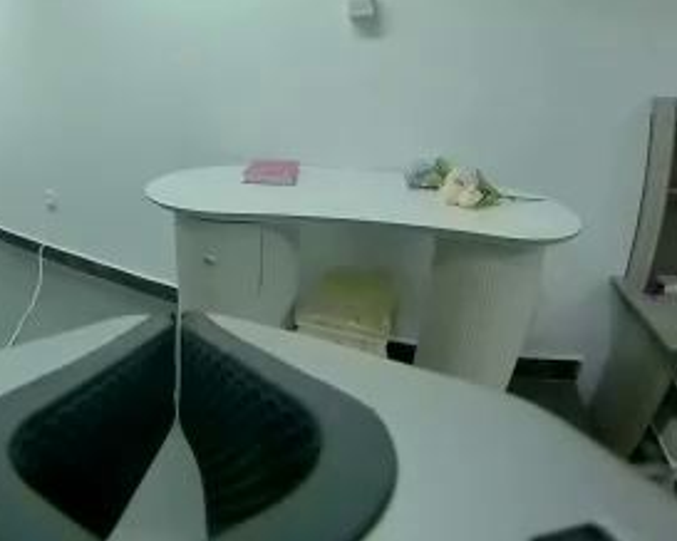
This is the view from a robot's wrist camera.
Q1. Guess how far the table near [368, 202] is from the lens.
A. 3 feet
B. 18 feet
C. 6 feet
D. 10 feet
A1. A

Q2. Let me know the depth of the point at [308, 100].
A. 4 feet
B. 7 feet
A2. A

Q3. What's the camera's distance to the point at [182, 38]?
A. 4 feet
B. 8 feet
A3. A

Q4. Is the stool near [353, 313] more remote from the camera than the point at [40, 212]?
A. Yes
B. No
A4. B

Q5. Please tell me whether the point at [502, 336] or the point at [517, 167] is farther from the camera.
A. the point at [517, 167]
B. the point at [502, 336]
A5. A

